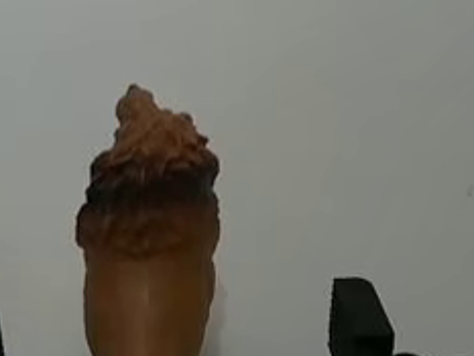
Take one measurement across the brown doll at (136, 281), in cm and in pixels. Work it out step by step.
Actual size: about 3.0 cm
Edges: (86, 281), (214, 281)
Apparent size = 214 - 86 = 128 px
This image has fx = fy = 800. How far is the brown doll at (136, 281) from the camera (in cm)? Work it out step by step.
Depth = focal length * actual size / apparent size = 800 * 3.0 / 128 = 18.8 cm
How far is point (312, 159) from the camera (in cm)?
26.8
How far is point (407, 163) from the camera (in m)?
0.268
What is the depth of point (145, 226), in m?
0.177
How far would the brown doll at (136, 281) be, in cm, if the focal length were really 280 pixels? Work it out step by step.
Depth = focal length * actual size / apparent size = 280 * 3.0 / 128 = 6.6 cm
